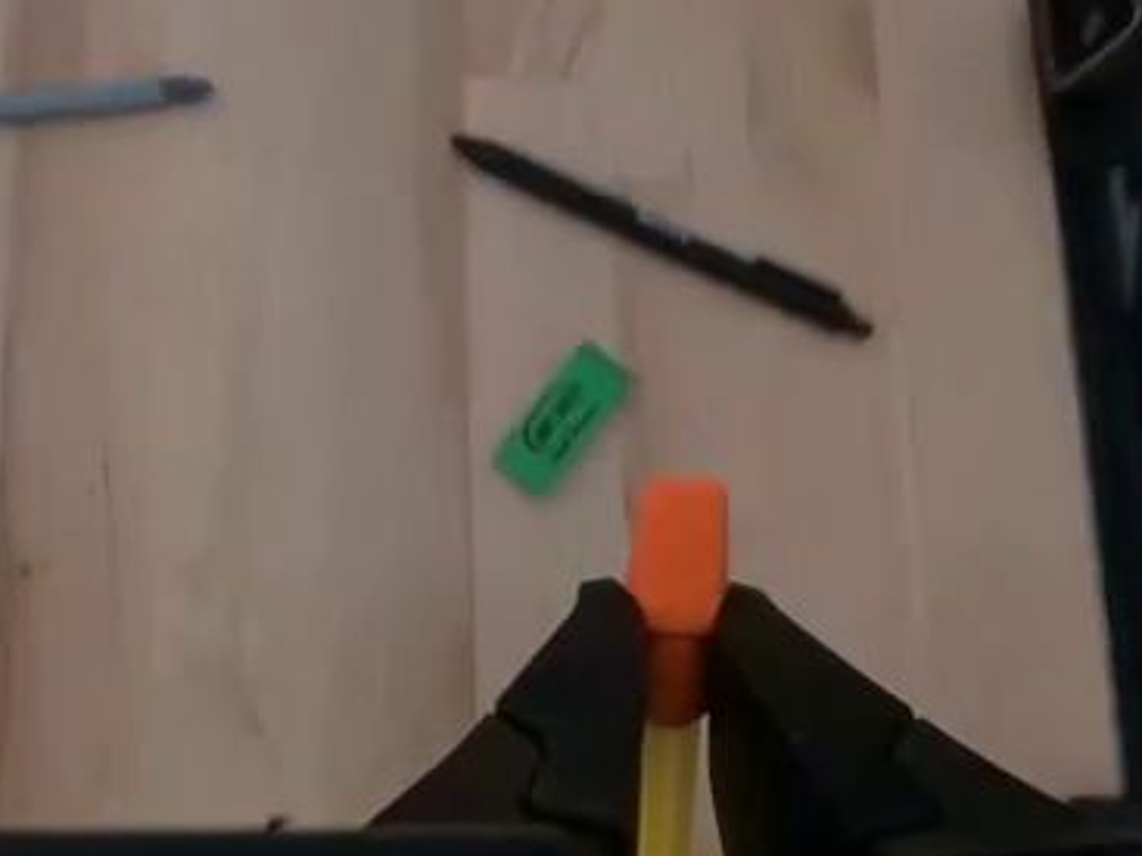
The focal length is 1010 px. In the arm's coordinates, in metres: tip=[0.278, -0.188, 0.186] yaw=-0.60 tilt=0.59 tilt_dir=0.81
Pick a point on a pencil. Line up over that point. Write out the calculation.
Pencil: at (673, 645)
Where the gripper would land: (552, 683)
Offset right in the picture ≈ -0.004 m
Offset up in the picture ≈ -0.001 m
Picture right, in the arm's axes = (cos(yaw), sin(yaw)) = (cos(-0.60), sin(-0.60)) = (0.825, -0.565)
Picture up, in the arm's axes = (-sin(yaw), cos(yaw)) = (0.565, 0.825)
Move = offset right × picture right + offset up × picture up = -0.004 × (0.825, -0.565) + (-0.001) × (0.565, 0.825) = (-0.004, 0.001) m
Target = tip + move = (0.278, -0.188) + (-0.004, 0.001) = (0.274, -0.187) m
Distance to move = √((-0.004)² + 0.001²) = 0.004 m
Lined up already (within 0.02 m)? 0.004 < 0.02, so yes
